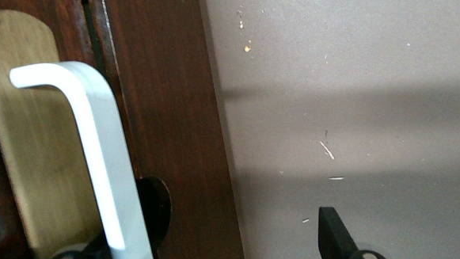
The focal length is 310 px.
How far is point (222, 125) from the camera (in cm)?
26.4
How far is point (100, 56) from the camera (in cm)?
14.6
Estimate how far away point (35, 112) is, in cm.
11.2
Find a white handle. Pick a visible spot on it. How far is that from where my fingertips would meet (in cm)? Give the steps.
Where the fingertips would meet: at (228, 214), depth ≈ 16.4 cm
White handle: at (85, 89), depth ≈ 10.1 cm
Ahead = object depth - fingertip depth = 10.1 - 16.4 = -6.3 cm
Right of the fingertips ≈ -4.3 cm
Down from the fingertips ≈ -6.5 cm
Straight-line distance = √(ahead² + right² + down²) = √((-6.3)² + (-4.3)² + (-6.5)²) = 10.0 cm
